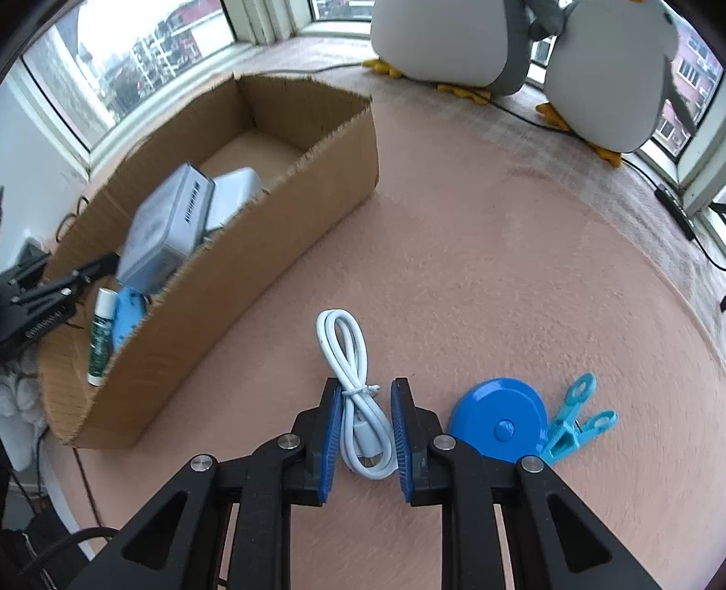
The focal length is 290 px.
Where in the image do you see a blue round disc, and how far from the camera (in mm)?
(498,425), 110 mm

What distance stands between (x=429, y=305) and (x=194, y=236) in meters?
0.133

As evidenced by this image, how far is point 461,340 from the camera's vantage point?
14.0 cm

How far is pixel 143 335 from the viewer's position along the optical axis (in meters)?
0.094

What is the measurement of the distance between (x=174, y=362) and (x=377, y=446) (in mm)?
109

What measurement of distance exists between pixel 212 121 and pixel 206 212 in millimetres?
119

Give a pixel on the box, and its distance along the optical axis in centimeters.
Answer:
(271, 277), 15.3 centimeters

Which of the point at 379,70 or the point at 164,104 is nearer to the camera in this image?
the point at 379,70

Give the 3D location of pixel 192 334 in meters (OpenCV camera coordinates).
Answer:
(-0.084, 0.018, 0.124)

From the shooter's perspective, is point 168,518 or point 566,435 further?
point 566,435

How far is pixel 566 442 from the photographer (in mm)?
102

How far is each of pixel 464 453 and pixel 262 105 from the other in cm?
26.4

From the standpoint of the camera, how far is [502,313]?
14.3cm

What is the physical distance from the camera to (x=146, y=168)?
0.176m

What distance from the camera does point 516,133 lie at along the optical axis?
8.02 inches

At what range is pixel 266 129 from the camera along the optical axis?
21.7 cm

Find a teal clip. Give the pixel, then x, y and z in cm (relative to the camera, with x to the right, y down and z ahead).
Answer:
[565, 433], at (9.9, 6.6, 10.3)

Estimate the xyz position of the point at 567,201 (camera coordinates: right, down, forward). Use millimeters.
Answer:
(151, -73, 168)

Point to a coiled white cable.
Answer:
(341, 343)

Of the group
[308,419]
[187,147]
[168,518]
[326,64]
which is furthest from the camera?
[326,64]

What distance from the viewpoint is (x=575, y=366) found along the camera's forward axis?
0.126 meters
